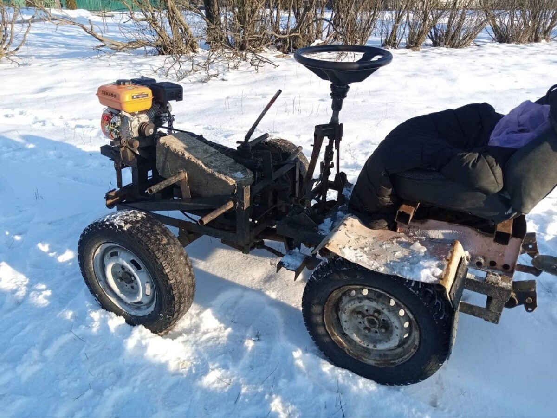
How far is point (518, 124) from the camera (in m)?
2.084
